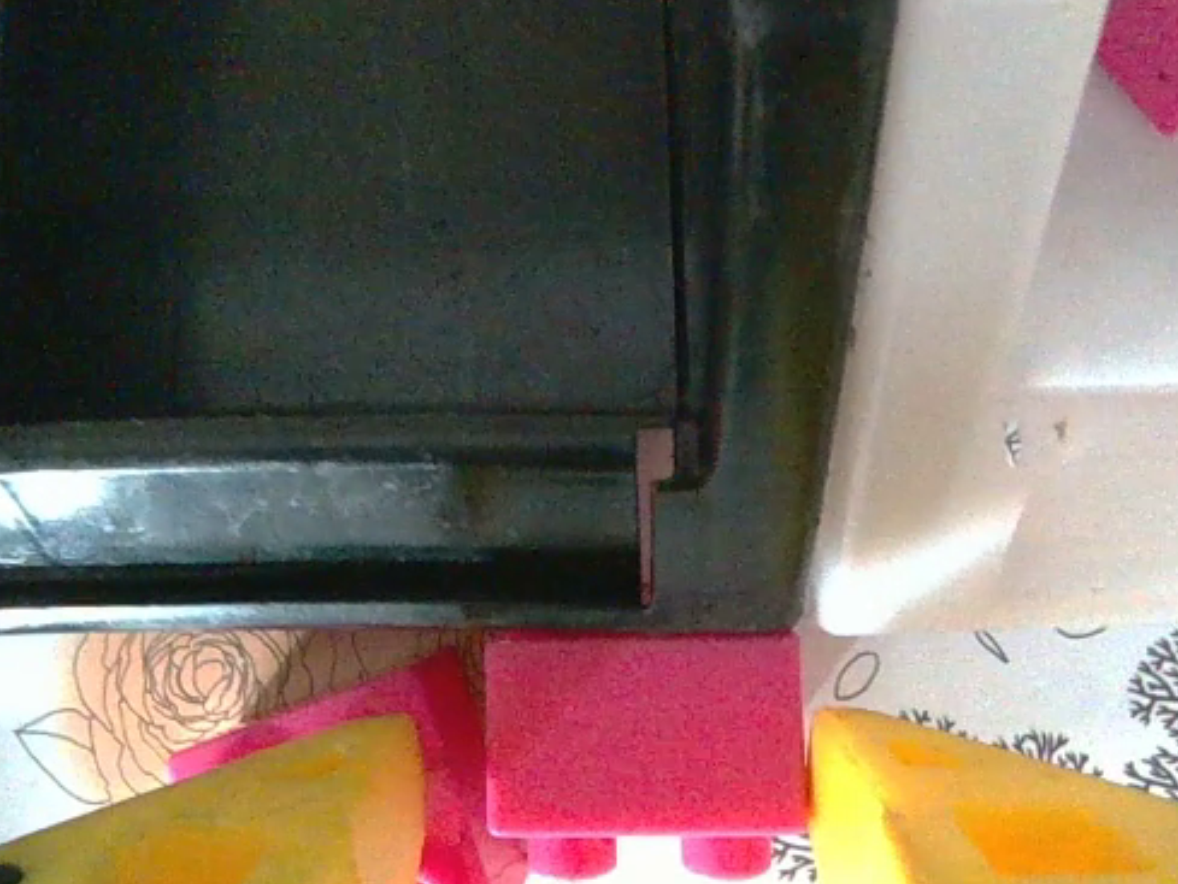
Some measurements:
What vertical direction in the picture is the pink lego @ (615, 733) from the pink brick @ (470, 870), up or down?
Options: up | down
=> up
With an aperture of 0.009 metres, is the gripper wide enough for the pink lego @ (615, 733)?
Options: Yes | No
=> No
